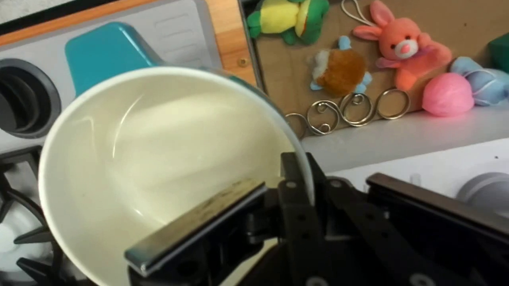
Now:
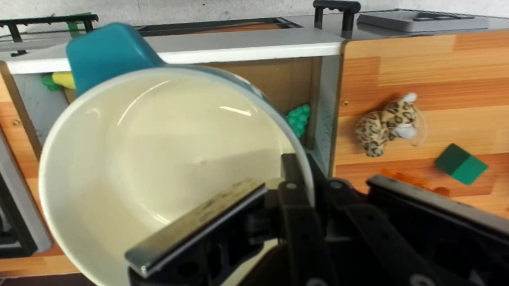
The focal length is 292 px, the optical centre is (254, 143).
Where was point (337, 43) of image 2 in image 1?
out of view
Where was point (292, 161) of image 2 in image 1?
on the gripper
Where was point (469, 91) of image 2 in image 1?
out of view
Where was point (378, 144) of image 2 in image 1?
out of view
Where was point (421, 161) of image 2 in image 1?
out of view
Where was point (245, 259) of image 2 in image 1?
on the gripper
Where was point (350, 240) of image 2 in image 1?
on the gripper
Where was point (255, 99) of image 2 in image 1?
moved
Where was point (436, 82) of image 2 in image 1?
out of view
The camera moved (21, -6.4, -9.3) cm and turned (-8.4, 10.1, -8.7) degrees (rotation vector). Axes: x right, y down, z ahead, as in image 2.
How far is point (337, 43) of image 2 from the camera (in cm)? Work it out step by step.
Match in image 1: out of view, so can't triangulate
Depth by eye ≈ 27.5 cm
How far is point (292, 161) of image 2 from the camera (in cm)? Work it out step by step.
Match in image 1: it moves with the camera, so can't triangulate
Depth by eye ≈ 15.5 cm
